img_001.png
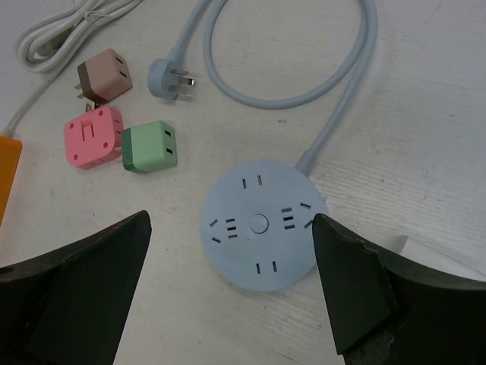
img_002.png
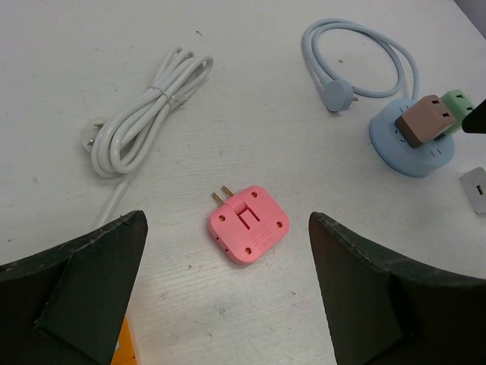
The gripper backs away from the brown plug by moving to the left.
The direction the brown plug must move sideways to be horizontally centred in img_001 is right.
